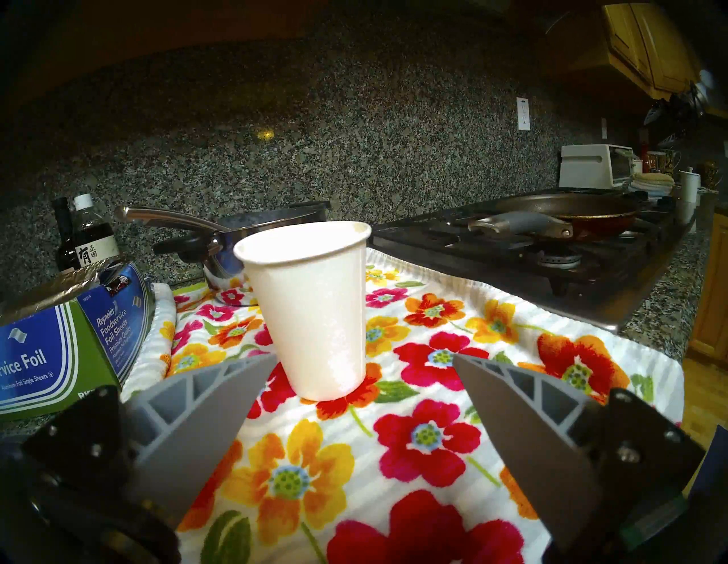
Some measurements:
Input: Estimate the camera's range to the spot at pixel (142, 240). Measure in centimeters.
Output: Approximately 48.1 centimeters.
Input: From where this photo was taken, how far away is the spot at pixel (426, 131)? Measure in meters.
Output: That's 0.709 meters.
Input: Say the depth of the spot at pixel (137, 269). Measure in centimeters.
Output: The depth is 30.3 centimeters.
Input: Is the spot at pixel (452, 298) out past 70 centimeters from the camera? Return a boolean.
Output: False
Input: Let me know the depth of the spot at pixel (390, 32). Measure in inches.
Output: 23.2 inches, roughly.
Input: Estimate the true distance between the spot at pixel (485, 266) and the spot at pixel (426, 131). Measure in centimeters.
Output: Approximately 53.0 centimeters.
